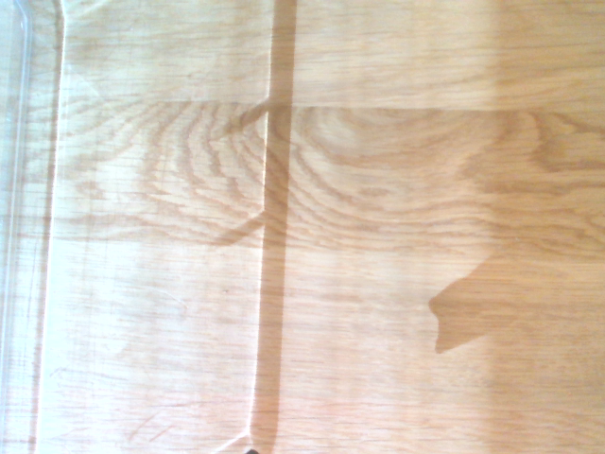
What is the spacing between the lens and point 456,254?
0.199 meters

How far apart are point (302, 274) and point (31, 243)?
0.096 meters

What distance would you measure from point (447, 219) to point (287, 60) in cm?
8.0

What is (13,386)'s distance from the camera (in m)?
0.201

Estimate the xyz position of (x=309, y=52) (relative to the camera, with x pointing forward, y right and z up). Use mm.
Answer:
(205, 2, 60)

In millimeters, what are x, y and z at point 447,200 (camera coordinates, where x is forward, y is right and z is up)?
(200, 50, 7)

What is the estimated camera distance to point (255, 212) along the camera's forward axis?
0.203m

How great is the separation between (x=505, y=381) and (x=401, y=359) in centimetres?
3.6

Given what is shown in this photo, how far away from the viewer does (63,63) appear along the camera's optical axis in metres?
0.207

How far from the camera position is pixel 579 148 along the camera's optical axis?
20.1cm

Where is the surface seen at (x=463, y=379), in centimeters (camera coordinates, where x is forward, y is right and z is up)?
(19.8, 5.5, -5.4)

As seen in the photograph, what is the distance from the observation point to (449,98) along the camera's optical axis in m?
0.203

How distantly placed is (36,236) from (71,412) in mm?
62

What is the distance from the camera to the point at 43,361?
0.660ft

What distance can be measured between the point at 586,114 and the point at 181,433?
17.8cm

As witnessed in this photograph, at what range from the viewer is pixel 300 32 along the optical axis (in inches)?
8.10

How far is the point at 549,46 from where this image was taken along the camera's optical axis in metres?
0.203

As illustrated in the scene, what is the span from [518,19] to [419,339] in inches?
4.63
